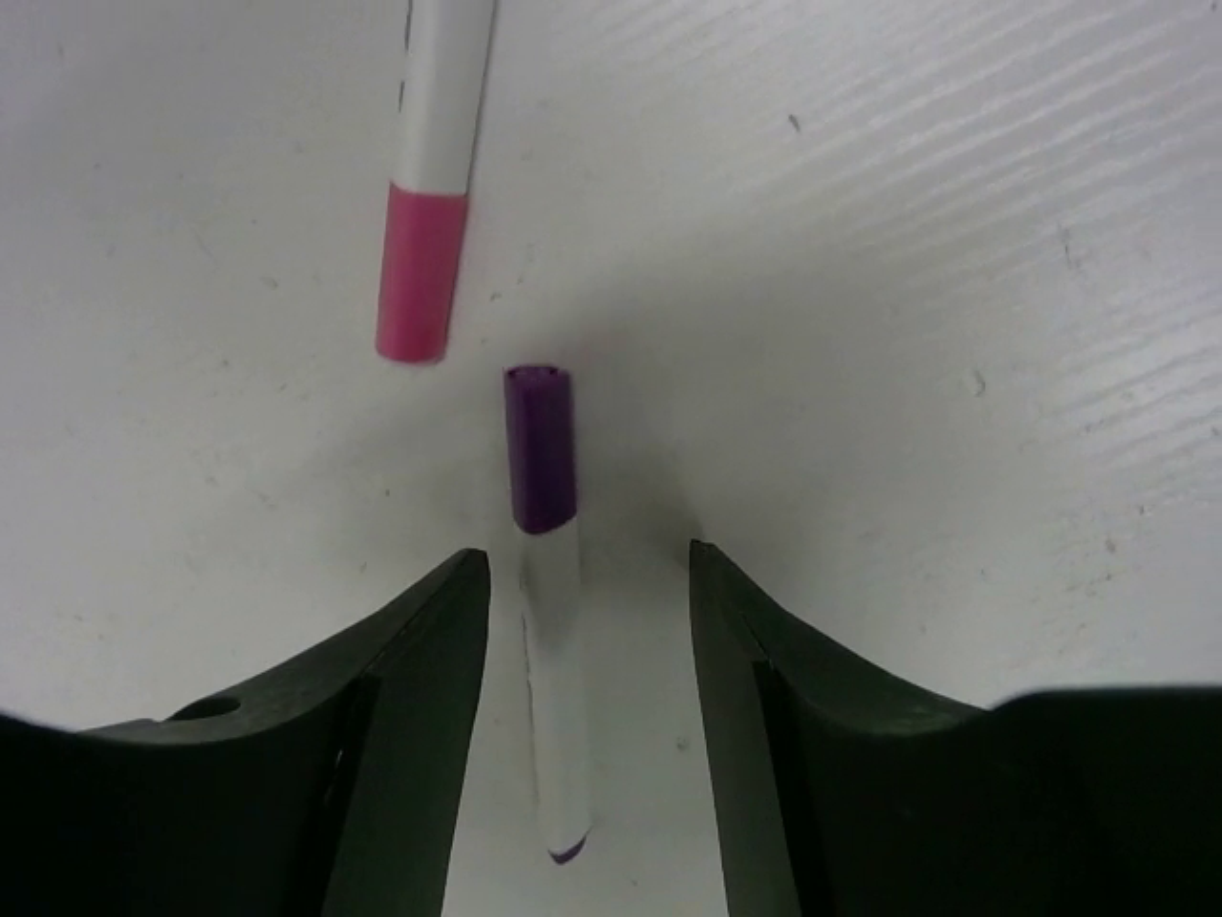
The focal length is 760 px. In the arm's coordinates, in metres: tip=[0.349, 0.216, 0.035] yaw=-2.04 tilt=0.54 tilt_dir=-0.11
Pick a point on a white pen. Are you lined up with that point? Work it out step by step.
White pen: pixel (447, 33)
Spot straight below the gripper: (598, 540)
Error right in the image ≈ -0.022 m
Error up in the image ≈ 0.093 m
Image right, in the arm's axes = (cos(yaw), sin(yaw)) = (cos(-2.04), sin(-2.04)) = (-0.452, -0.892)
Image up, in the arm's axes = (-sin(yaw), cos(yaw)) = (0.892, -0.452)
Move = error right × image right + error up × image up = -0.022 × (-0.452, -0.892) + 0.093 × (0.892, -0.452) = (0.093, -0.022) m
Goal = tip + move = (0.349, 0.216) + (0.093, -0.022) = (0.442, 0.194) m
Distance to move = √(0.093² + (-0.022)²) = 0.096 m
Lined up (within 0.02 m)? 0.096 ≥ 0.02, so no
